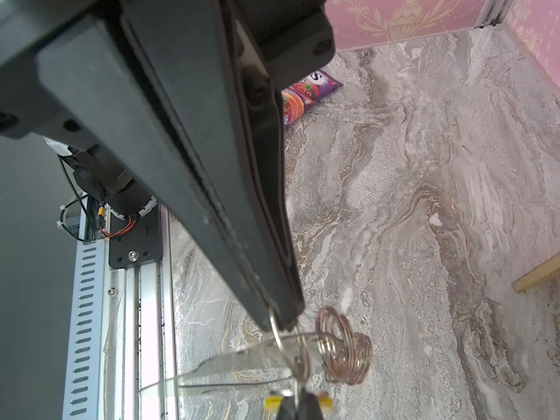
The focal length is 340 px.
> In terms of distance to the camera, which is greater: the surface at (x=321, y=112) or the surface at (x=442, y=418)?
The surface at (x=321, y=112).
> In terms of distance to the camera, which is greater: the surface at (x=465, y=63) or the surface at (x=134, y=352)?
The surface at (x=465, y=63).
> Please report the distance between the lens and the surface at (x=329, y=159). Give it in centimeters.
Approx. 55.6 centimetres.
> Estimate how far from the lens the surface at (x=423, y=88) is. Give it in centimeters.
Approx. 62.4 centimetres.
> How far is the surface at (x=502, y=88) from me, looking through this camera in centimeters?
Approx. 61.4 centimetres.
